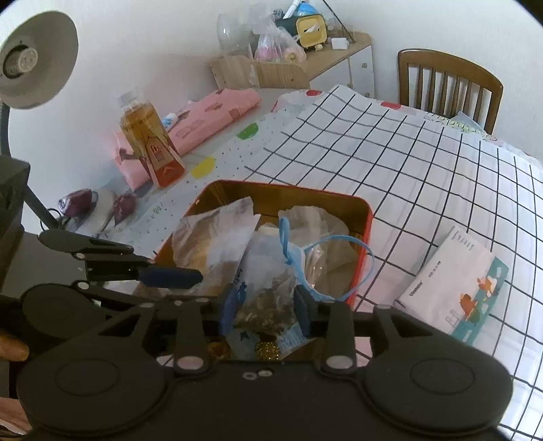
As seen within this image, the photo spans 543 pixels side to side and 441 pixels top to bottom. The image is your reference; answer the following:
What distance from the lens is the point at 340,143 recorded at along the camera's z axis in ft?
1.23

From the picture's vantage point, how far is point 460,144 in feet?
1.03

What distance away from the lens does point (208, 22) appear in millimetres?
600

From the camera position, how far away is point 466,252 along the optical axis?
0.19 m

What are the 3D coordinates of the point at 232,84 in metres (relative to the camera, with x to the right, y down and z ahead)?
(-0.102, -0.442, 0.668)

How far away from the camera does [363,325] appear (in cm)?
8.2

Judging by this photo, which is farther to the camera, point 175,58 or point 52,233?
point 175,58

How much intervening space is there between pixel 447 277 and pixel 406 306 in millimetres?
51

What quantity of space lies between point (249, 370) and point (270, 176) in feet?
1.09

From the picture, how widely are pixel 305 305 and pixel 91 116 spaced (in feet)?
2.30

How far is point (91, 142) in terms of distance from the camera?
20.71 inches

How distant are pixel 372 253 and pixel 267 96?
1.623 ft

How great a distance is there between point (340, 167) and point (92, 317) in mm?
340

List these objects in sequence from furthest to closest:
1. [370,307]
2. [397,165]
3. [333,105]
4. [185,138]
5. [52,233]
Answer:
[185,138] > [333,105] > [397,165] > [370,307] > [52,233]

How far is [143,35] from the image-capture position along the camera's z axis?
484mm

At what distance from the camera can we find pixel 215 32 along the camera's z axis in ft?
2.09

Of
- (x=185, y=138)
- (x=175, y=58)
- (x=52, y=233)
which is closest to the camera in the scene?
(x=52, y=233)

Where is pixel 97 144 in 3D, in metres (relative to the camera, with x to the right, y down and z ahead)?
(-0.455, -0.235, 0.540)

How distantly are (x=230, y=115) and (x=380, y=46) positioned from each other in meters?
0.84

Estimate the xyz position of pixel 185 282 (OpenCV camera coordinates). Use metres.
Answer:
(-0.060, 0.038, 0.180)

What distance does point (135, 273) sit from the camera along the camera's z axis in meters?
0.17

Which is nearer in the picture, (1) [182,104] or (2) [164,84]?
(2) [164,84]

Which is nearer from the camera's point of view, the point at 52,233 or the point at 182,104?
the point at 52,233
